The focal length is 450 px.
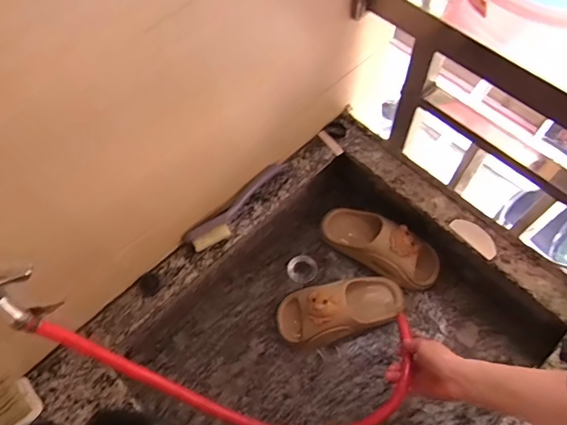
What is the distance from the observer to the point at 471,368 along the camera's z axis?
0.574 m

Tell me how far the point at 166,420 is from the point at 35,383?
24.3 cm

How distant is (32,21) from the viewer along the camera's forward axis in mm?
455

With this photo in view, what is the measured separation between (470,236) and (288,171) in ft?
1.106

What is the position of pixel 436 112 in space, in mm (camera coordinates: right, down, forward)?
(243, -159, 712)

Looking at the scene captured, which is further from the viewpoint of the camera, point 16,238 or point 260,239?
point 260,239

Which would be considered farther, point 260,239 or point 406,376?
point 260,239

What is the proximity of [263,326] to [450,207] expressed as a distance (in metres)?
0.407

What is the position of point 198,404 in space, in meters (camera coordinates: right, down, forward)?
(-0.128, 0.290, 0.676)

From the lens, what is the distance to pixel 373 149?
2.783 ft

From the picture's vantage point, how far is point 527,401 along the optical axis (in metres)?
0.517

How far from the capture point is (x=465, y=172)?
2.488 ft

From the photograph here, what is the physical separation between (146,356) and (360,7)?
70.8cm

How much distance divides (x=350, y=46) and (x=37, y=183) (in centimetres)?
54.0

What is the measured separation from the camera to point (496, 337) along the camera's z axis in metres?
0.831

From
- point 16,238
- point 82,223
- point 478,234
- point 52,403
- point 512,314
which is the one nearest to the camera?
point 16,238

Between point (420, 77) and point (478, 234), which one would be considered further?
point (478, 234)

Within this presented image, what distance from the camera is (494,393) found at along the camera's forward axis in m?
0.539

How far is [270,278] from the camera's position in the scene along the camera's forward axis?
904 millimetres

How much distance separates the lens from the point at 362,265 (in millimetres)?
898

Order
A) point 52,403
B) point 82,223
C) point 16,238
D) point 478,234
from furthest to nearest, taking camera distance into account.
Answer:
point 478,234, point 52,403, point 82,223, point 16,238

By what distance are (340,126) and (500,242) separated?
0.357 m

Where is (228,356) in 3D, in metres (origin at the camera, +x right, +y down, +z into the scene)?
(-0.101, 0.268, 0.831)
